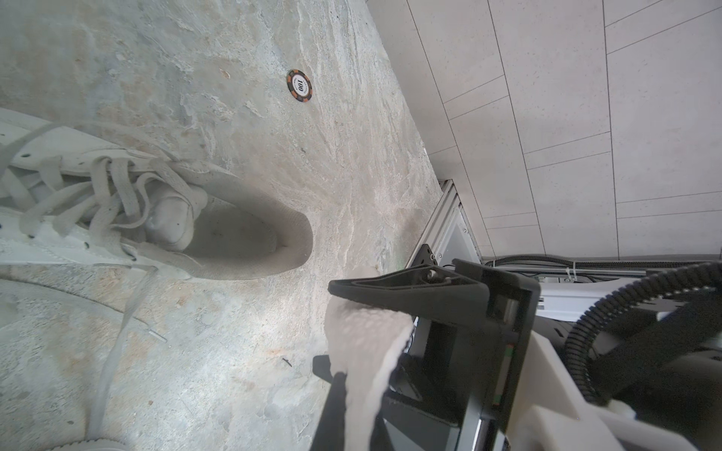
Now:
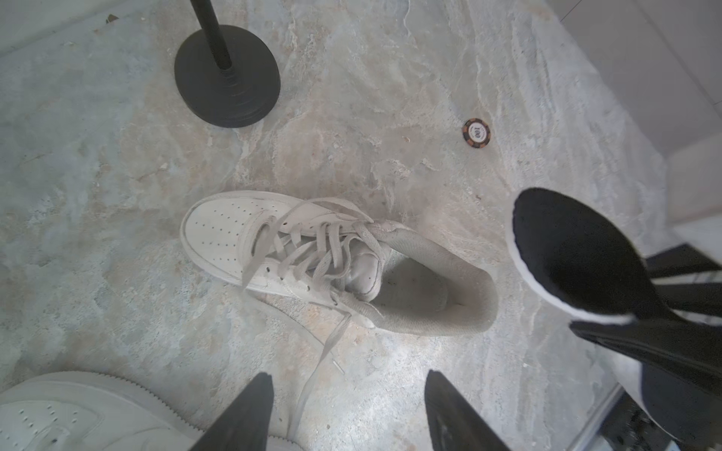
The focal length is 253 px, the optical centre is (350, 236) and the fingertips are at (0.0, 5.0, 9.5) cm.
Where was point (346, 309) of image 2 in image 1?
[149, 263]
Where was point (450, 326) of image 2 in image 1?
[276, 266]
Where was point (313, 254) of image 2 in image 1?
[88, 199]
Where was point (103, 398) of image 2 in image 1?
out of view
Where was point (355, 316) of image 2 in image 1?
[163, 268]
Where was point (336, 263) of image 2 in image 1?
[129, 210]
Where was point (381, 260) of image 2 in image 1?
[193, 204]
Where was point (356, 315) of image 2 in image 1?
[163, 268]
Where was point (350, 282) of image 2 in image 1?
[153, 232]
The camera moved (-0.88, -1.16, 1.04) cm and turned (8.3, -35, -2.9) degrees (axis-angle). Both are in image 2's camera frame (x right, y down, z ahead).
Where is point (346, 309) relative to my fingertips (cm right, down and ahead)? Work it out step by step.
Match in image 1: (149, 263)
Lens distortion: small, but non-square pixels can throw off triangulation
Estimated depth ≈ 17.5 cm
Right of the camera ≈ -0.3 cm
Down from the camera ≈ 4.7 cm
From the fingertips = (right, down, depth) − fingertips = (-0.3, 4.7, 17.5) − (0.0, 5.0, 9.5) = (-0.3, -0.3, 8.0) cm
Between the fingers? no
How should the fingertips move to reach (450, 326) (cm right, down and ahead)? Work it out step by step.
Match in image 1: (276, 266)
Lens distortion: small, but non-square pixels can throw off triangulation
Estimated depth ≈ 20.1 cm
Right of the camera ≈ 8.0 cm
Down from the camera ≈ 6.7 cm
From the fingertips = (right, down, depth) − fingertips = (8.0, 6.7, 20.1) − (0.0, 5.0, 9.5) = (8.0, 1.7, 10.6) cm
Between the fingers? no
